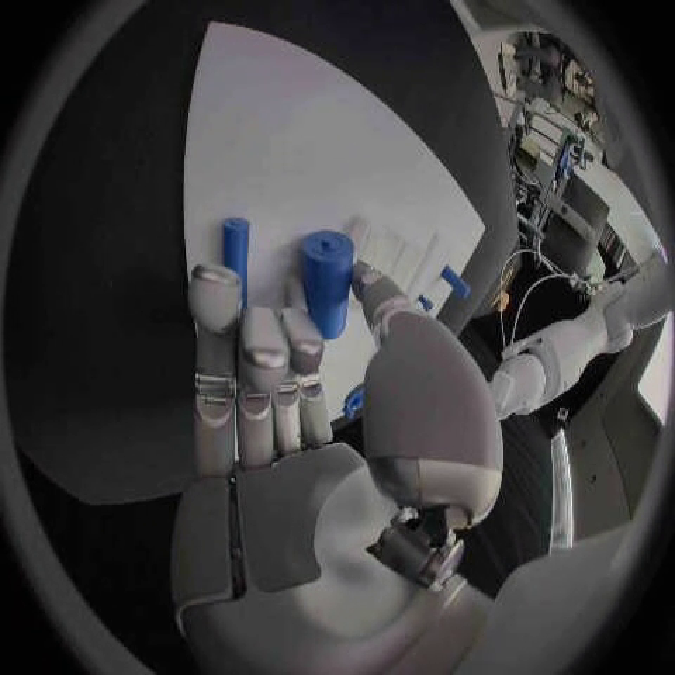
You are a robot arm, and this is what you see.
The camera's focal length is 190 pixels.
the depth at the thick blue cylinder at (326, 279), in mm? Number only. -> 112
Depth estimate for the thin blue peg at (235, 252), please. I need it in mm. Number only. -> 89
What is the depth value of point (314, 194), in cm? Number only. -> 10.5
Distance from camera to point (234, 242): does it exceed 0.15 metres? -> no
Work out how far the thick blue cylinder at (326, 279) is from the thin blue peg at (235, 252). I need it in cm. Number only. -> 5.4
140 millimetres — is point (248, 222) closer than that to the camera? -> yes
